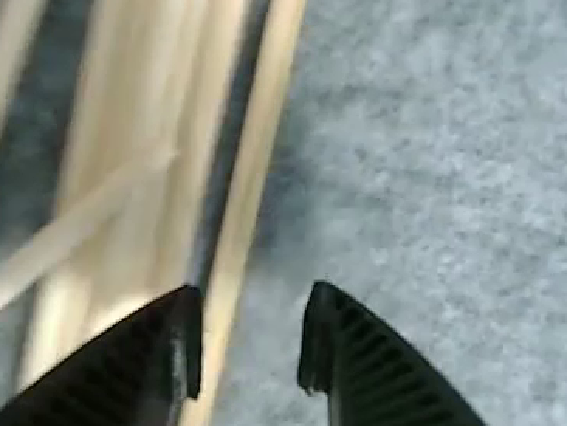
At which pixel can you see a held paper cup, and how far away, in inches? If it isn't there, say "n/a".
n/a

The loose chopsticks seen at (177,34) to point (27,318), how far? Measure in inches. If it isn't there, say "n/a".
2.4

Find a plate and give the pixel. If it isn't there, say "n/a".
n/a

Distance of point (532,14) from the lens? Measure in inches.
4.8

